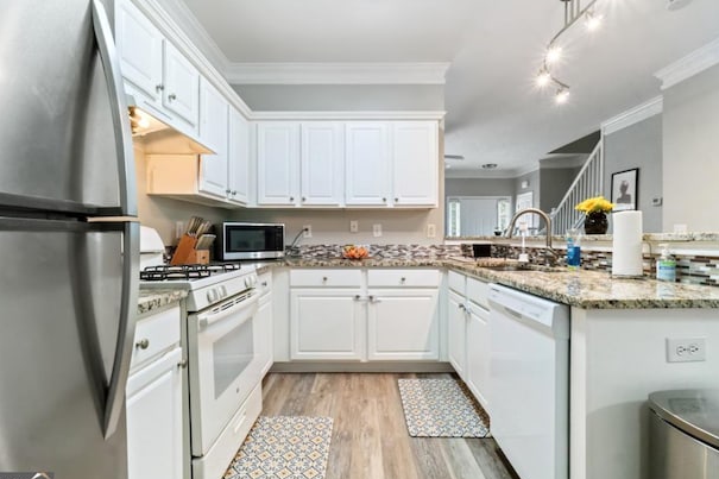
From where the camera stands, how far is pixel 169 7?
2146 mm

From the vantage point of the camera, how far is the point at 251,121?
295cm

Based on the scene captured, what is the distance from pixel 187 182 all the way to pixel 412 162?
72.1 inches

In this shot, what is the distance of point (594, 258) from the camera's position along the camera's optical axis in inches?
74.4

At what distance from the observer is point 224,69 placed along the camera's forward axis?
10.1 ft

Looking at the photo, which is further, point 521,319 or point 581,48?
point 581,48

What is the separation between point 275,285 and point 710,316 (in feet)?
8.04

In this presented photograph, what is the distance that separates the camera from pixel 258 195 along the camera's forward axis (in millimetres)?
2959

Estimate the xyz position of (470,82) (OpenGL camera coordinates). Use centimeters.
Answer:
(117, 166, -347)

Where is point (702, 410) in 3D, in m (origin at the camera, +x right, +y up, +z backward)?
(0.94, -0.47, -0.89)

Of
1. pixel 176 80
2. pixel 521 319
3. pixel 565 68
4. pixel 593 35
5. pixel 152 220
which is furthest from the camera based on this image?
pixel 565 68

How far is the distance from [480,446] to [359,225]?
2068 mm

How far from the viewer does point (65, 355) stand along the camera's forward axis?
24.1 inches

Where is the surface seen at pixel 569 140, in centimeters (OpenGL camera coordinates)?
(367, 172, -571)

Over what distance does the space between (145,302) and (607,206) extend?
7.80ft

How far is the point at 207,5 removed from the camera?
2.26 m

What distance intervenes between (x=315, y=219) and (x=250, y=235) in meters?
0.75

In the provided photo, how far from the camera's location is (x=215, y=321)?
4.63 ft

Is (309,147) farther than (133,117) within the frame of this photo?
Yes

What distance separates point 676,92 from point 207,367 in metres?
4.67

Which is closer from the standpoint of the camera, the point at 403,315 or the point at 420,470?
the point at 420,470

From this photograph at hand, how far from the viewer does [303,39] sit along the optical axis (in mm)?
2675

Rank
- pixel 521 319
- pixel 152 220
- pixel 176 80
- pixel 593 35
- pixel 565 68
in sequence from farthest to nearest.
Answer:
pixel 565 68 → pixel 593 35 → pixel 152 220 → pixel 176 80 → pixel 521 319
